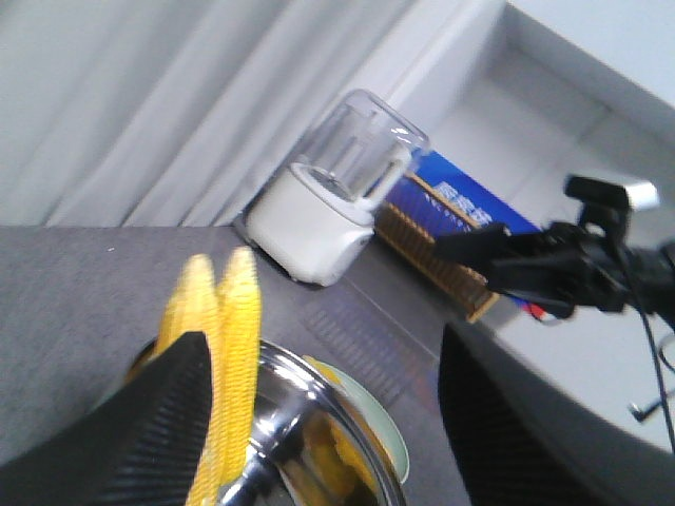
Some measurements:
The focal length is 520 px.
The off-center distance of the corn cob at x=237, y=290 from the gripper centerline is 6.0 cm left.
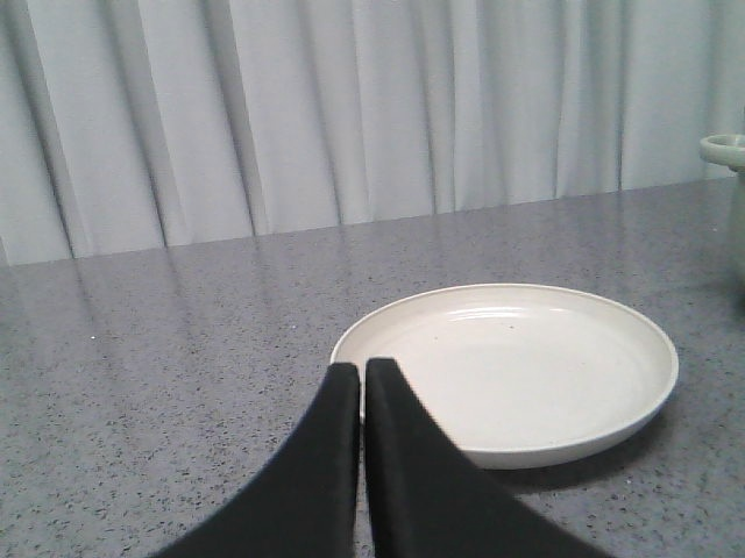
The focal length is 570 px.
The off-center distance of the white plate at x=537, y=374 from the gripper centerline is 11.3 cm right.
